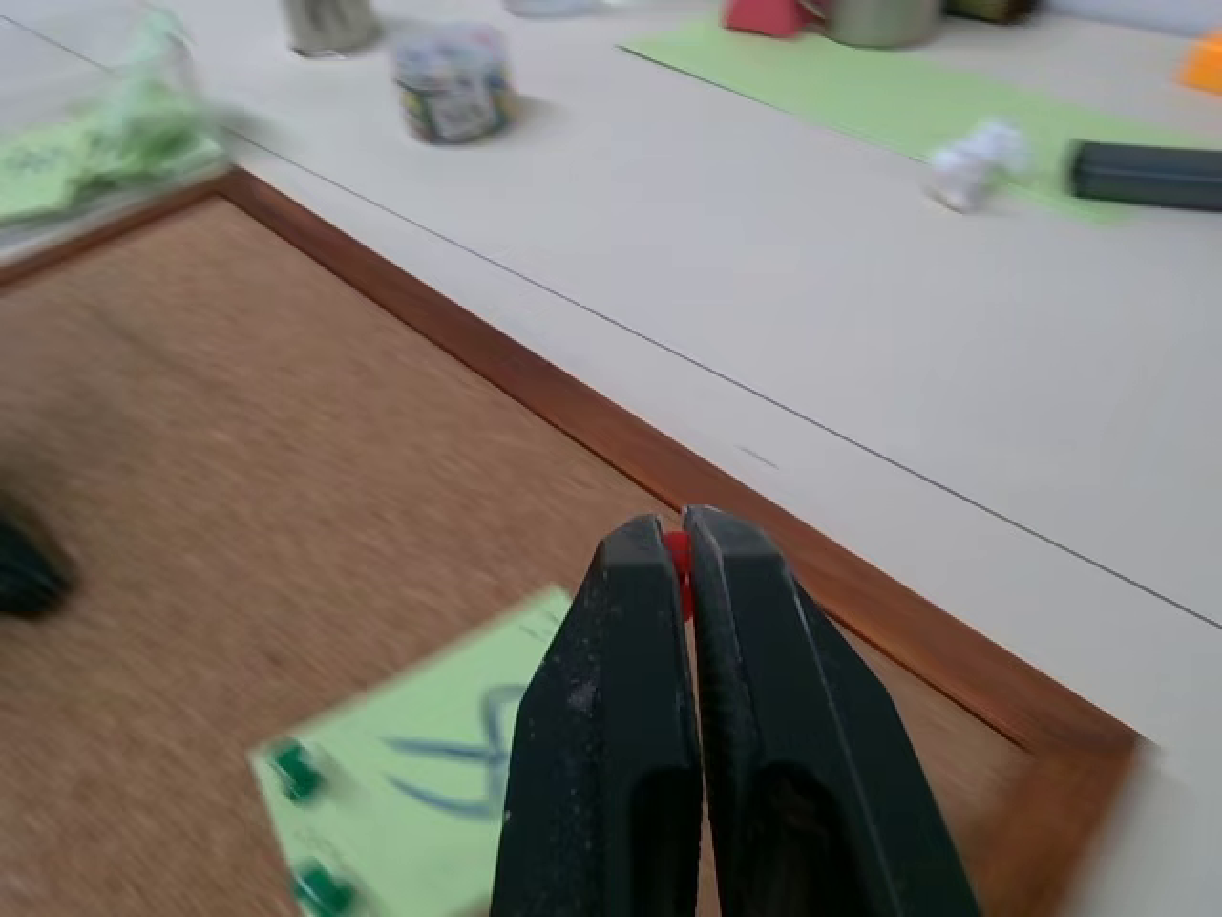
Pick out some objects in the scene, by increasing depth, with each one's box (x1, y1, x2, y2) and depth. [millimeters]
red object: [663, 531, 695, 623], 89 mm
green paper note: [250, 586, 569, 917], 150 mm
green push pin: [271, 739, 325, 802], 153 mm
cork board: [0, 172, 1136, 917], 213 mm
green paper note: [0, 120, 90, 224], 351 mm
green paper sheet: [622, 21, 1212, 222], 366 mm

